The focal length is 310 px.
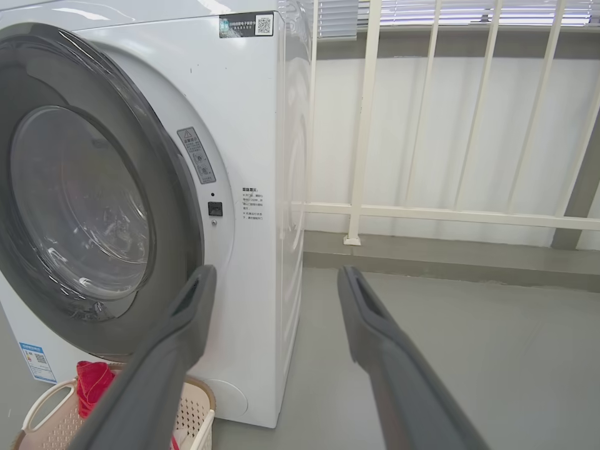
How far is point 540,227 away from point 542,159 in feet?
0.872

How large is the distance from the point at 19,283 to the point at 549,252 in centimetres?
176.8

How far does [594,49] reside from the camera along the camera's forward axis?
119.9 centimetres

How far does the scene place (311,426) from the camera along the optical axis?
0.606m

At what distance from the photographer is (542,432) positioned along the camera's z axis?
61.8 centimetres

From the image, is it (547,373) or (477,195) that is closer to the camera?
(547,373)

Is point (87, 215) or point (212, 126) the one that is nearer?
point (212, 126)

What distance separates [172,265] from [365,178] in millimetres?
1104

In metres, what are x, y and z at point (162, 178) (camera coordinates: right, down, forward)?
(-0.157, -0.053, 0.340)

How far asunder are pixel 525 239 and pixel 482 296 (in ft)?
1.500

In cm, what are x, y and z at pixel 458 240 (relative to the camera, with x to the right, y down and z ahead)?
(69.8, 7.2, 144.0)

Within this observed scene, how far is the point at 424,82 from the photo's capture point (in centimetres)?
124.3

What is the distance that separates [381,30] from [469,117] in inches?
18.42

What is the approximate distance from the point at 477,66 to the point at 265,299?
4.118ft

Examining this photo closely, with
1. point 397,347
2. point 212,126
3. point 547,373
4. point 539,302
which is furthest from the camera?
point 539,302

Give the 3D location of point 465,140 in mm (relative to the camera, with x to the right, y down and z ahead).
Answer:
(644, -327, 1303)

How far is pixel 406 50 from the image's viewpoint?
122.5cm

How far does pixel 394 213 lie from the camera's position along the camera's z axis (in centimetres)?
132.5

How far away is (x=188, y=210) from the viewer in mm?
355

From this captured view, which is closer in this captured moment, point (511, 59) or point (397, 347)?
point (397, 347)

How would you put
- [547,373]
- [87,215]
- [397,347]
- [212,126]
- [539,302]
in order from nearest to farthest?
1. [397,347]
2. [212,126]
3. [87,215]
4. [547,373]
5. [539,302]

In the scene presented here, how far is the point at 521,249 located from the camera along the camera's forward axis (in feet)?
4.513

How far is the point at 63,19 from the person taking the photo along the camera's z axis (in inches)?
15.12
